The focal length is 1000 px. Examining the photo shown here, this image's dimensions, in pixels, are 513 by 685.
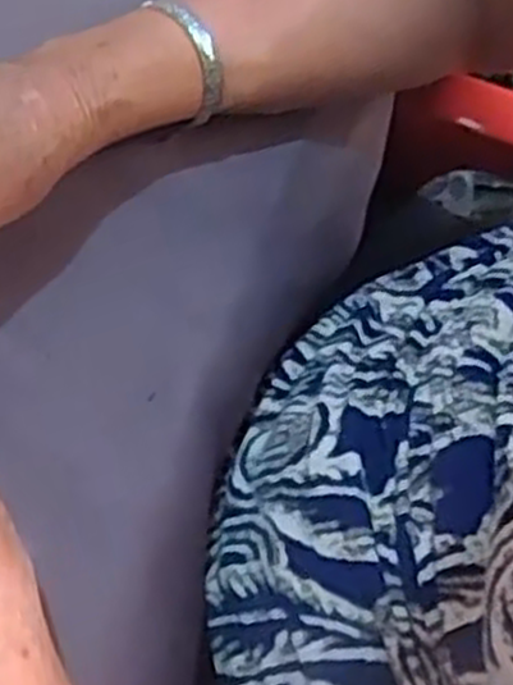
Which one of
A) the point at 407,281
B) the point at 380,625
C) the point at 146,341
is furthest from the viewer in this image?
the point at 407,281

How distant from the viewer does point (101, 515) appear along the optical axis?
36.5cm

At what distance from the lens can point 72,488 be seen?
1.182 ft

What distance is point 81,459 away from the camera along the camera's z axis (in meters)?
0.364

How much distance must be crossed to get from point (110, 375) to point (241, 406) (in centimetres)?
6.3

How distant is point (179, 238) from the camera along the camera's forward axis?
41.3cm

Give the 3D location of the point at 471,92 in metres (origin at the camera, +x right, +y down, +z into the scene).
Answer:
(0.107, -0.124, 0.495)

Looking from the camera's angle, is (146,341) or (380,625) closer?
(380,625)

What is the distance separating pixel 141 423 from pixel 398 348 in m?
0.101

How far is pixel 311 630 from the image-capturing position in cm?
36.3

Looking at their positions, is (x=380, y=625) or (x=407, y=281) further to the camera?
(x=407, y=281)

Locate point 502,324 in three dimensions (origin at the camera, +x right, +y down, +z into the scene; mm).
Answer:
(82, -7, 348)

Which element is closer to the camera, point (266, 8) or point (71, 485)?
point (71, 485)

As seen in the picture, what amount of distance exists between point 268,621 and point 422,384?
0.100 meters

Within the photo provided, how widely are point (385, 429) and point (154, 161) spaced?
0.472 feet

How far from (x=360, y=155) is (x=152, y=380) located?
0.501 ft

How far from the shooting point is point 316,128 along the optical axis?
1.455 ft

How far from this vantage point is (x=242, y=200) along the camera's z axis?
1.399ft

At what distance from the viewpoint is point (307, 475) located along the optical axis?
0.378 meters

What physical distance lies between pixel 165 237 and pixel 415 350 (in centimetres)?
10.9

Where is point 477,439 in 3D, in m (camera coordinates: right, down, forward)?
(0.069, 0.029, 0.331)

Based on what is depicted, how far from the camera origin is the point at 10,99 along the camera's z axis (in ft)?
1.106

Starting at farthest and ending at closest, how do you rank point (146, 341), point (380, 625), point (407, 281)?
point (407, 281) → point (146, 341) → point (380, 625)
